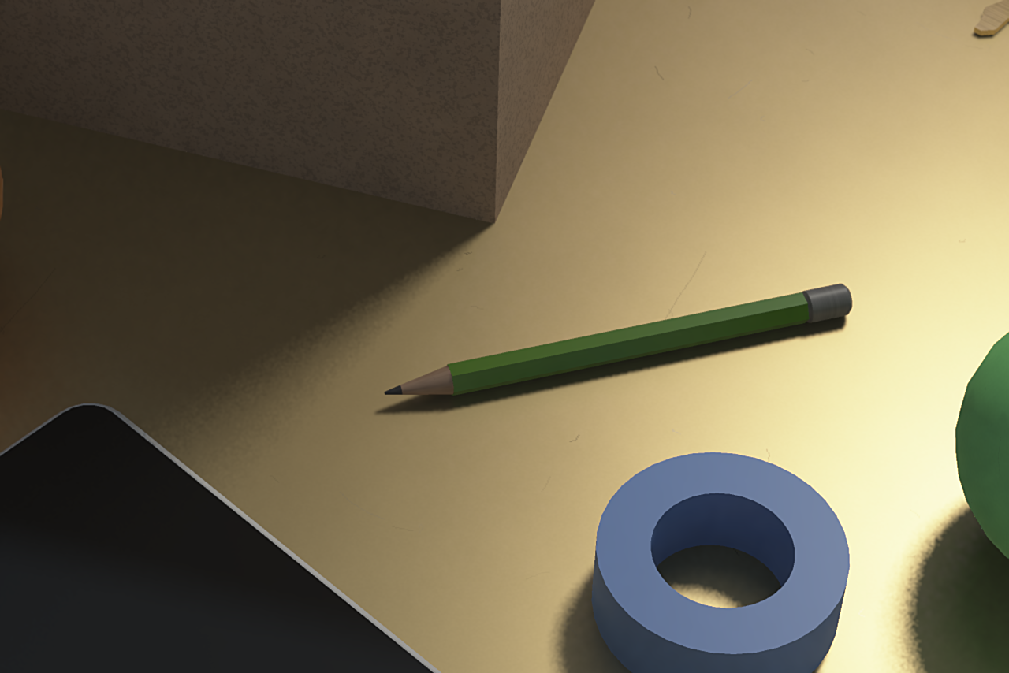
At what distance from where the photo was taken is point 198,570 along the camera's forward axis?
52.0 centimetres

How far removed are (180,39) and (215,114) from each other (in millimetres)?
25

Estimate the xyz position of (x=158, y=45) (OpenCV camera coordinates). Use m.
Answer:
(-0.089, -0.075, 0.600)

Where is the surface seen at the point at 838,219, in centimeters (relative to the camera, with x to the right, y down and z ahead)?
(8.8, -3.1, 61.3)

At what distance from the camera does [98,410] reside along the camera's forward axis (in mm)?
551

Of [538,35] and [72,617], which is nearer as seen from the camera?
[72,617]

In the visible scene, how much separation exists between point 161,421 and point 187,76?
0.324 ft

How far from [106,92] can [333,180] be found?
0.07 meters

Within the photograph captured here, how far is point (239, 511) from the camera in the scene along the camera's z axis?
53.2cm

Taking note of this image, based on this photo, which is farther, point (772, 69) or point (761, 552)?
point (772, 69)

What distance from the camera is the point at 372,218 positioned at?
61.0 centimetres

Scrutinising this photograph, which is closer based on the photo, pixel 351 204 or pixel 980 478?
pixel 980 478

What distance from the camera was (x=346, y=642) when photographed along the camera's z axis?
507 mm

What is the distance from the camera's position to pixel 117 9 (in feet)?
1.95

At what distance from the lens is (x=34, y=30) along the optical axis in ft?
2.00

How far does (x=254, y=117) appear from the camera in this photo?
0.61 metres

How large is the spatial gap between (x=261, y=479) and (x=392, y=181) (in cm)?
10.0
